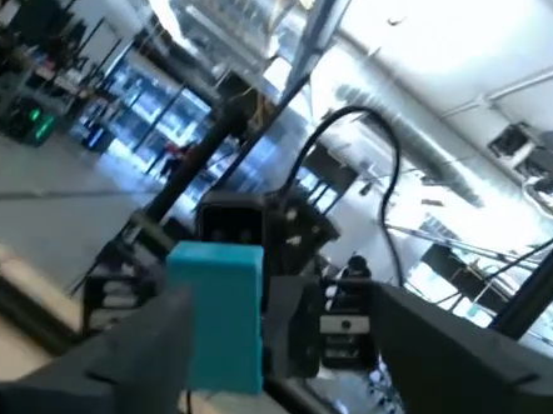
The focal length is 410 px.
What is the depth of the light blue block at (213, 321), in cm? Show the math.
Physical size ≈ 5.3 cm
Opposite edges: (213, 390), (215, 242)
Size in the image = √((215 - 213)² + (390 - 242)²) = 148 px
Depth = focal length · physical size / size in the image = 410 · 5.3 / 148 = 14.7 cm
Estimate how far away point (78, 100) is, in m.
4.728
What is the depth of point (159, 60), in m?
4.712
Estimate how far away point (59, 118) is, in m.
4.672
